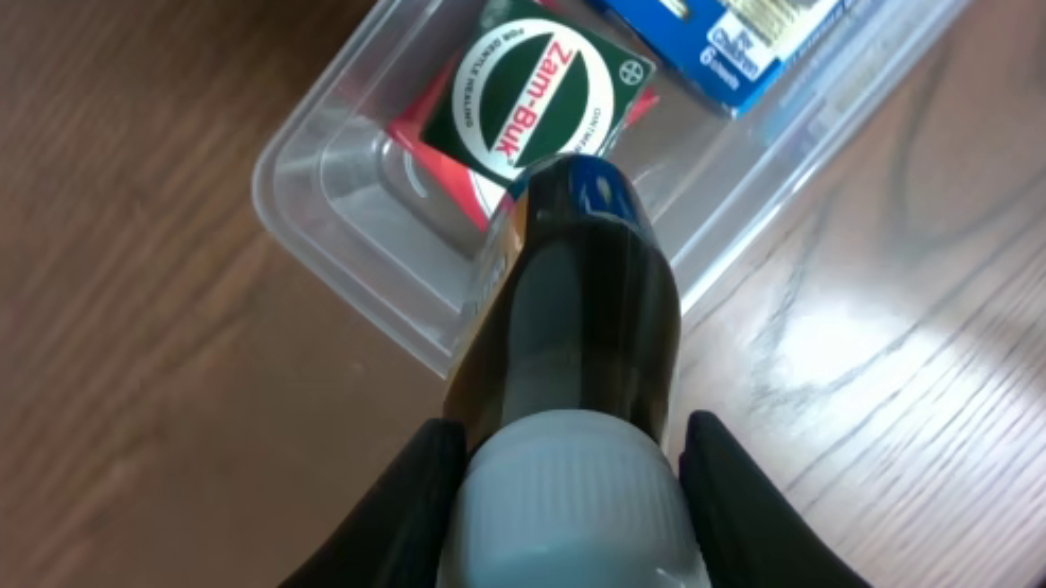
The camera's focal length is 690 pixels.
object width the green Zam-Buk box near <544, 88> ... 0.059 meters
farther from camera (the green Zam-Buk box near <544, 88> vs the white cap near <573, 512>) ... the green Zam-Buk box
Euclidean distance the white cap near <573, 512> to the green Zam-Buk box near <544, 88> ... 0.184 meters
